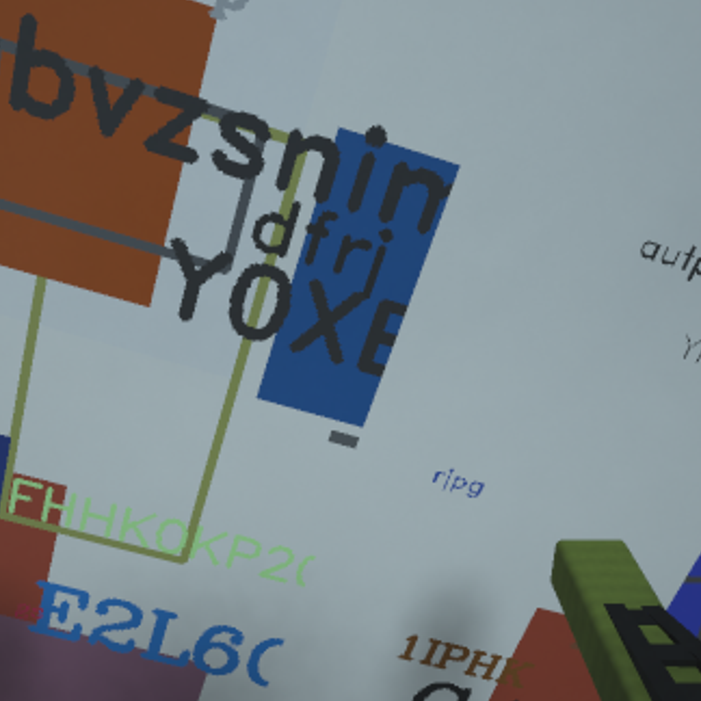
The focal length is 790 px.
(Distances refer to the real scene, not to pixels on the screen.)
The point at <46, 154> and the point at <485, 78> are 7 cm apart.
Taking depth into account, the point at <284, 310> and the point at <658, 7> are 8 cm apart.
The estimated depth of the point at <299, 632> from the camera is 17 cm.
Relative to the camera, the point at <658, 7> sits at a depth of 12 cm.
